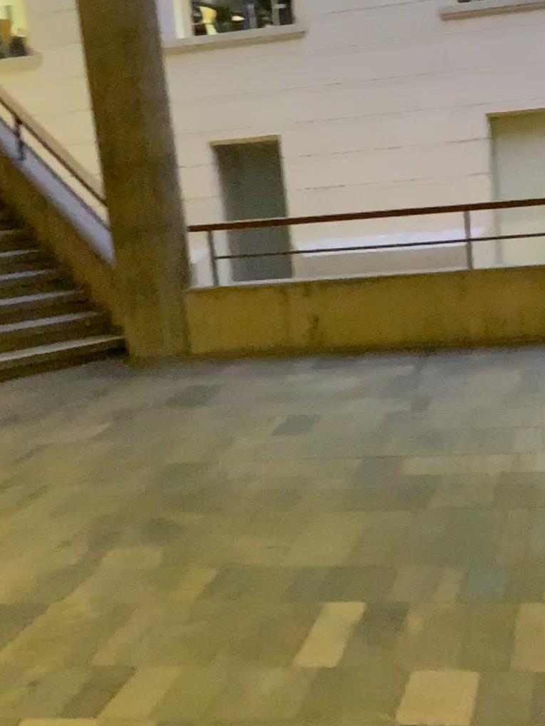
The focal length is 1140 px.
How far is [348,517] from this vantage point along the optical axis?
14.5 ft

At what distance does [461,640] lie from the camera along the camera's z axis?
10.7 feet

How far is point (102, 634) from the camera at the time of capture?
3606 millimetres

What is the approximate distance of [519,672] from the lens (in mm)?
3027

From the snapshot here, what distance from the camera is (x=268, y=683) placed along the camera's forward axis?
3.15m

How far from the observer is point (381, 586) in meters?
3.73

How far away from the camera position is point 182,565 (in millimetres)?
4120
